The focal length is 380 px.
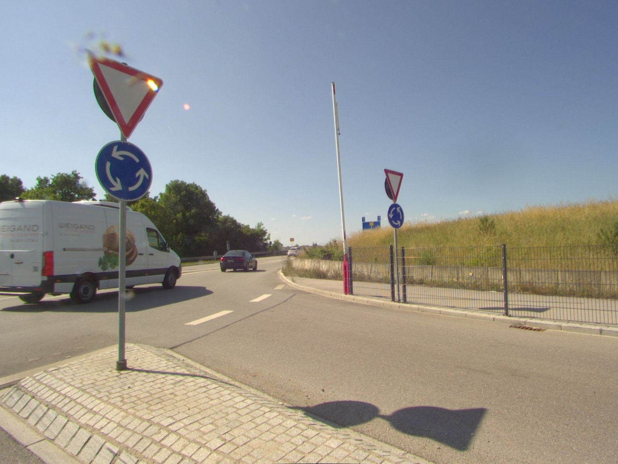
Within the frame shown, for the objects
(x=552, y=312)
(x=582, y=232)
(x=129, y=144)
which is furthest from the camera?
(x=582, y=232)

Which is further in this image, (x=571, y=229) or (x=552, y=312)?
(x=571, y=229)

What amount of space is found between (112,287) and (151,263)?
5.37ft

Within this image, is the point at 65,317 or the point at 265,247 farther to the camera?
the point at 265,247

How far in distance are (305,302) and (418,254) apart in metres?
7.66

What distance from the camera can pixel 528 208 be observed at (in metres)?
21.6

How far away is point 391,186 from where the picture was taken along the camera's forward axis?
8.92m

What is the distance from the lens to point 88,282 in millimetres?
10489

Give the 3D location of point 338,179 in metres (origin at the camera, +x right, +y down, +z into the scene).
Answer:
(0.84, -1.42, 10.68)

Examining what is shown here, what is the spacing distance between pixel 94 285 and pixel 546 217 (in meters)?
20.6

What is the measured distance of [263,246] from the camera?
72144mm

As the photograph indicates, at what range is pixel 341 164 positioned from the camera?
11.0 m

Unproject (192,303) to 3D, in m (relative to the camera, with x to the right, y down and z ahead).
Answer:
(-2.99, 1.77, 9.83)

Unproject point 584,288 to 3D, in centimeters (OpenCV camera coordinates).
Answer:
(754, 148, 1017)

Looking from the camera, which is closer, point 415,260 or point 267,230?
point 415,260

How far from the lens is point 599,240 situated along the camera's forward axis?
580 inches

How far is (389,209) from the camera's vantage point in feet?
29.0

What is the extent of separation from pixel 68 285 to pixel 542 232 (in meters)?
19.4

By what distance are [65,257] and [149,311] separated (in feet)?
9.86

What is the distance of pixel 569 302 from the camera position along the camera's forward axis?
9296mm

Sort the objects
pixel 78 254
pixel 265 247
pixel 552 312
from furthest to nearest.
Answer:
pixel 265 247 > pixel 78 254 > pixel 552 312

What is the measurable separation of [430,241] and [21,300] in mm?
17335

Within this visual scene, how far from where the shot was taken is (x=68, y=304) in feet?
32.3
